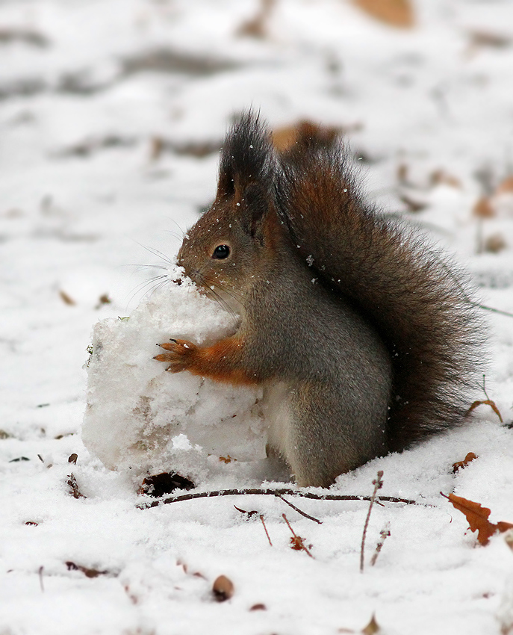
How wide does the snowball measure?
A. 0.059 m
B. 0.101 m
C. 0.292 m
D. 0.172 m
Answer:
B
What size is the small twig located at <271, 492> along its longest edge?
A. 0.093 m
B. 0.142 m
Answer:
B
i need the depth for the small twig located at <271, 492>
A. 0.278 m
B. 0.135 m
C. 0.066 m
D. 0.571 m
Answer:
D
